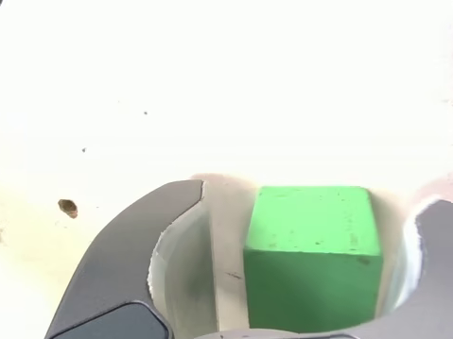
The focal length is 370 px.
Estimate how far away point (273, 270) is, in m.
0.11
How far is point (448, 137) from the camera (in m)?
0.12
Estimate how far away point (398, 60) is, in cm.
10.9
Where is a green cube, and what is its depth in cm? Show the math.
Position in the image: (313, 256)
Opposite edges: (244, 259), (382, 259)
Apparent size = 382 - 244 = 138 px
Physical size ≈ 3.9 cm
Distance from the camera = focal length * physical size / apparent size = 370 * 3.9 / 138 = 10.5 cm
